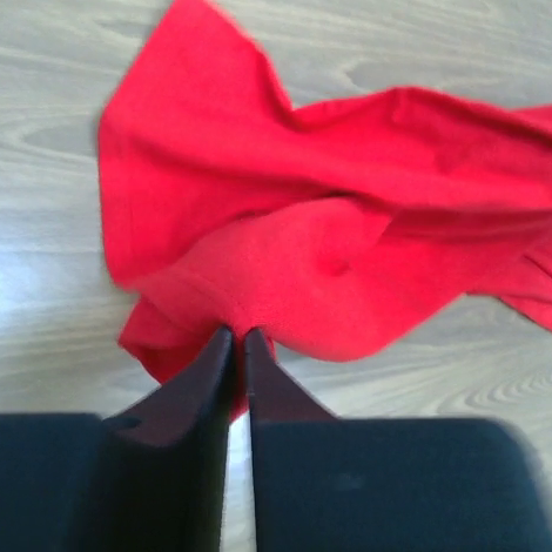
Left of the end effector or right of it, where's the red cloth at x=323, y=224? Return JSON.
Answer:
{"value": "right"}
Guess how far the red cloth is from the lens. In centimetres, please. Roughly is fine. Return JSON.
Answer:
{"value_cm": 30}
